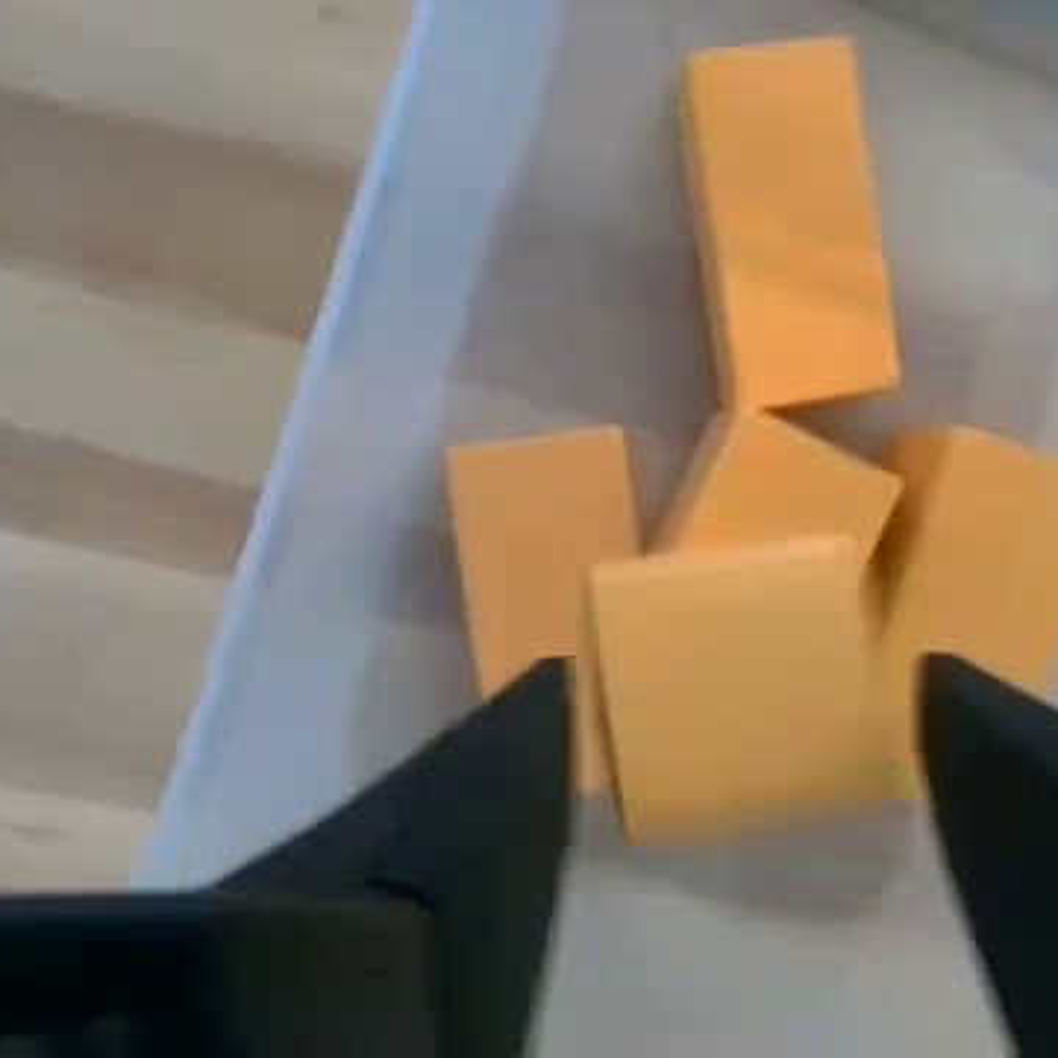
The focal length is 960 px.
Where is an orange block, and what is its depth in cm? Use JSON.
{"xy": [780, 180], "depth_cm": 16.1}
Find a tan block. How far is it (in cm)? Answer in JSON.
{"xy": [774, 486], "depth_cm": 15.0}
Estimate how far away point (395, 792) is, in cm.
7.2
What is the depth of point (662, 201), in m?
0.18
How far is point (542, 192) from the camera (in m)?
0.17
